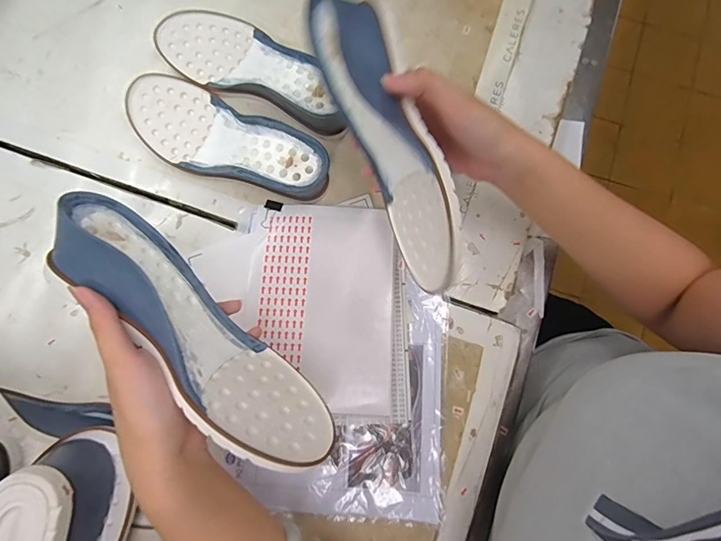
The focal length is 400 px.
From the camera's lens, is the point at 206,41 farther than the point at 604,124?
No

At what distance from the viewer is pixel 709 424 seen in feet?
0.667

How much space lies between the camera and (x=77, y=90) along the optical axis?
46.6 cm

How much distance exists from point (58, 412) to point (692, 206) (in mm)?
1654

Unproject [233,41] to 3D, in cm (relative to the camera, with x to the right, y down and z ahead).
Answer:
(-14.8, -26.8, 46.7)

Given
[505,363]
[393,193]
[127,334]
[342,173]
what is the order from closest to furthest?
[127,334] → [393,193] → [505,363] → [342,173]

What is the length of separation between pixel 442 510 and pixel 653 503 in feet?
0.702

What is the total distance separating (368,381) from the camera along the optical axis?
398mm

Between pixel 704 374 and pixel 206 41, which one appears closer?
pixel 704 374

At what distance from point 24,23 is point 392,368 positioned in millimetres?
588

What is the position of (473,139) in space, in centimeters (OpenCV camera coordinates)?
(9.1, -10.6, 31.9)

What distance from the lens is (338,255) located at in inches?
16.45

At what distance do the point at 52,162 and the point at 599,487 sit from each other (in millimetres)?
587

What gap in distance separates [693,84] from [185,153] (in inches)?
65.00

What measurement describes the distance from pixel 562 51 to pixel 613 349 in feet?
1.160

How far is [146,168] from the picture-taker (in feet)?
1.493

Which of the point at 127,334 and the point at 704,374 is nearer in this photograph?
the point at 704,374

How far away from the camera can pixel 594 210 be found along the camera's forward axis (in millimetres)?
347

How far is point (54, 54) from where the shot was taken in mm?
472

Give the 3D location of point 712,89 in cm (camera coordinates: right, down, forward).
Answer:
(117.0, -60.3, 130.7)

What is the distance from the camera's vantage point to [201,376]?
27.7 centimetres

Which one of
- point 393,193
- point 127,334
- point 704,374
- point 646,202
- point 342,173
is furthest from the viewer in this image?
point 646,202

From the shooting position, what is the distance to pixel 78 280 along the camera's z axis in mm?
274
